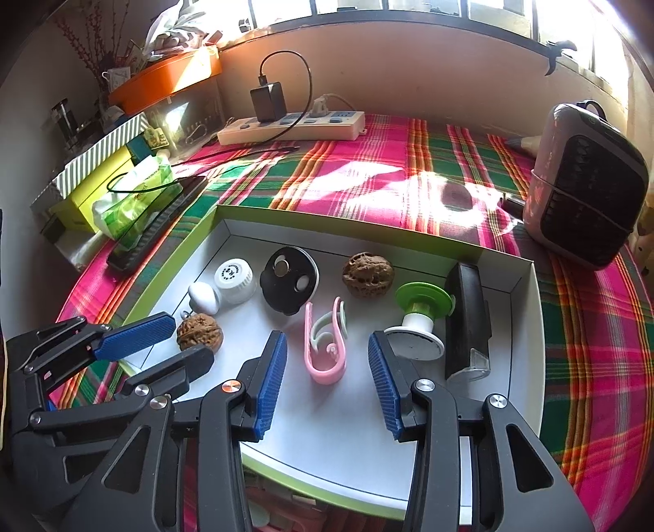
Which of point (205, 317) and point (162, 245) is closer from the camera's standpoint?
point (205, 317)

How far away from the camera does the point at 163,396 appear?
6.6cm

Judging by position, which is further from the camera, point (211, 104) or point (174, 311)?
point (211, 104)

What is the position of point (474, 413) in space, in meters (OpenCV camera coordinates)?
(0.050, 0.047, 0.064)

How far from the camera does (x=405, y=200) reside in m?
0.22

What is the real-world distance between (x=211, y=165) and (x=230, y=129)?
96 mm

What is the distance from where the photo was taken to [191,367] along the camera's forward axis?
109mm

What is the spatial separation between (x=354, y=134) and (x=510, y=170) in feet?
0.73

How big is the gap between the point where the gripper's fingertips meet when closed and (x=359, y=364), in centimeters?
2.3

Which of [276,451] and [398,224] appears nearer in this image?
[276,451]

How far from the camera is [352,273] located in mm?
144

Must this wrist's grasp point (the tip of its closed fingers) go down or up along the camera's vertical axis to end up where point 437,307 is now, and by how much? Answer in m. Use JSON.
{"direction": "up", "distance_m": 0.019}

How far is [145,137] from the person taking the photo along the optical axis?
1.354 ft

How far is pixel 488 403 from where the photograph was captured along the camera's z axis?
0.06 metres

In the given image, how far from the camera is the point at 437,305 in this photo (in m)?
0.12

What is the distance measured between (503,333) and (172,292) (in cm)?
23.1

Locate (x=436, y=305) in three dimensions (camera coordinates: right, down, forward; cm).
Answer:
(5.9, 1.6, 12.3)

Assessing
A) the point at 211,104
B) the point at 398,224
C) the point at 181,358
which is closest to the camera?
the point at 181,358

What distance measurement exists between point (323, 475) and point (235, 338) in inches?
3.91

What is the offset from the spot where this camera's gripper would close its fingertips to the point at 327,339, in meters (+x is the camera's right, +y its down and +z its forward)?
(0.000, -0.002, 0.002)

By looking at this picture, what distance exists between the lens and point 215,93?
16.70 inches

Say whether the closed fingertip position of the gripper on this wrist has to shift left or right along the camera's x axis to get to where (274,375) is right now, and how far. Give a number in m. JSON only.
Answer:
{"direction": "left", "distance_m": 0.021}

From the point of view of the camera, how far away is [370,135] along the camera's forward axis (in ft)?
1.06

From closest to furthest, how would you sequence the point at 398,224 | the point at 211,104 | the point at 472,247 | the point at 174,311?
the point at 472,247, the point at 174,311, the point at 398,224, the point at 211,104

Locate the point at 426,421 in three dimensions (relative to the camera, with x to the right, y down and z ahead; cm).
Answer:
(3.1, 4.4, 6.2)

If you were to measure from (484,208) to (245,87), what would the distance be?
0.54 metres

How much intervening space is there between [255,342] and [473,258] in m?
0.14
